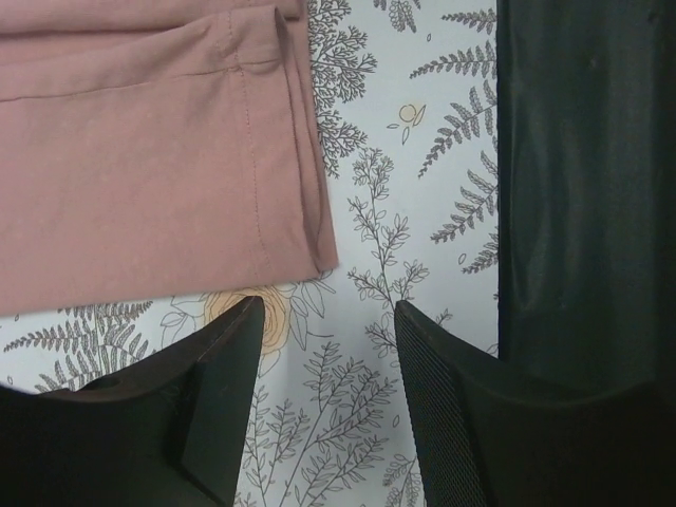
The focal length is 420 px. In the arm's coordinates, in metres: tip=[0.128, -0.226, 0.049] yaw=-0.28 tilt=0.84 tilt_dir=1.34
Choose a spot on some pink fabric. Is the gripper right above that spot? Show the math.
Pink fabric: at (161, 155)
Spot straight below the gripper: (331, 294)
Offset right in the picture ≈ -0.077 m
Offset up in the picture ≈ 0.062 m
Picture right, in the arm's axes = (cos(yaw), sin(yaw)) = (cos(-0.28), sin(-0.28)) = (0.961, -0.276)
Picture up, in the arm's axes = (-sin(yaw), cos(yaw)) = (0.276, 0.961)
Move = offset right × picture right + offset up × picture up = -0.077 × (0.961, -0.276) + 0.062 × (0.276, 0.961) = (-0.057, 0.081) m
Target = tip + move = (0.128, -0.226) + (-0.057, 0.081) = (0.071, -0.145) m
Distance to move = √((-0.057)² + 0.081²) = 0.099 m
Lined up (within 0.02 m)? 0.099 ≥ 0.02, so no
